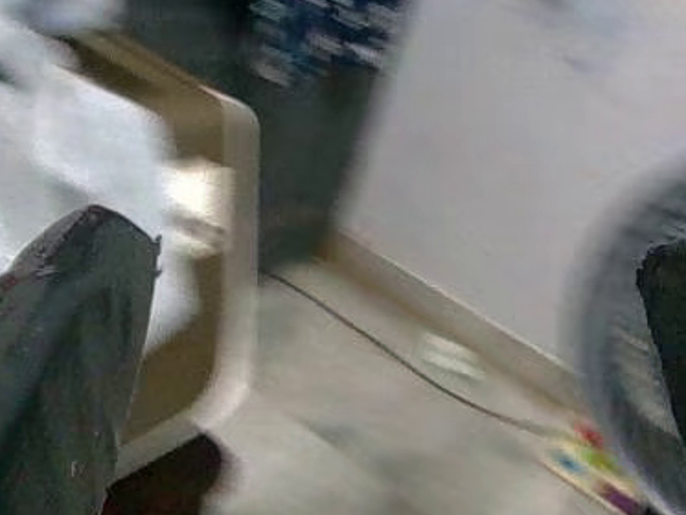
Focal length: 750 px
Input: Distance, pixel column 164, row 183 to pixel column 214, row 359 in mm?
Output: 136 mm
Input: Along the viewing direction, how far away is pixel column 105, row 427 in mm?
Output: 85 mm
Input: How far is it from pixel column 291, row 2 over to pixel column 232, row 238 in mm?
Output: 615 mm
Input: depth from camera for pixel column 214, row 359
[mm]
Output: 468 mm
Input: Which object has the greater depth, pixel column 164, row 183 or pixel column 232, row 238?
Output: Pixel column 232, row 238
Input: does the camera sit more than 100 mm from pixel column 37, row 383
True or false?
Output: False
